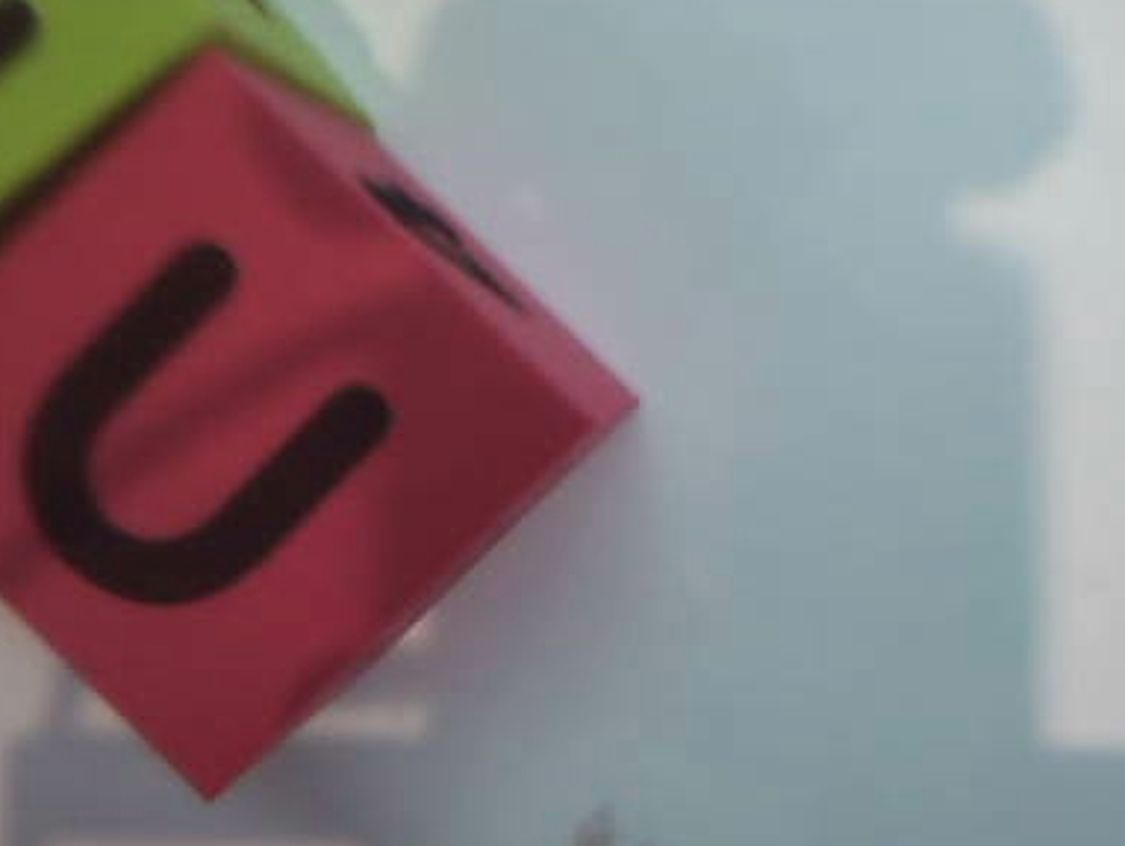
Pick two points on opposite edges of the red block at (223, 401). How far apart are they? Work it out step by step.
Physical span ≈ 5.2 cm
Endpoints: (35, 212), (428, 606)
Span in pixels = √((428 − 35)² + (606 − 212)²) = 556 px
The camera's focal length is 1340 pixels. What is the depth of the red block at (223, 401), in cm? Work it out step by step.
Distance from the camera = focal length × physical span / span in pixels = 1340 × 5.2 / 556 = 12.5 cm
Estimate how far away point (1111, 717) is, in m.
0.170
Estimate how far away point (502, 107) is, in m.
0.177
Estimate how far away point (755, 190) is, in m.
0.175
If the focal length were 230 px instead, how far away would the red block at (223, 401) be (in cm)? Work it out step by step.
Distance from the camera = focal length × physical span / span in pixels = 230 × 5.2 / 556 = 2.2 cm
